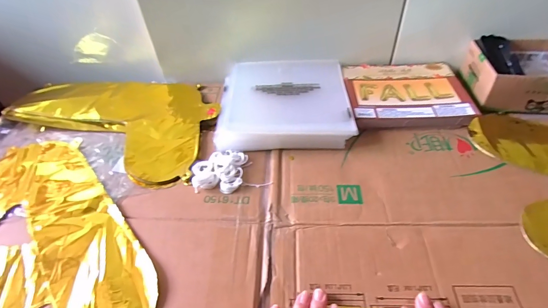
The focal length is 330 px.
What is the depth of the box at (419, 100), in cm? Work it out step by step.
Opposite edges: (349, 97), (471, 96)
Real size ~ 22.0 cm
Size in the image = sqrt((471 - 349)**2 + (97 - 96)**2) = 122 px
Distance from the camera = focal length * real size / size in the image = 330 * 22.0 / 122 = 59.5 cm
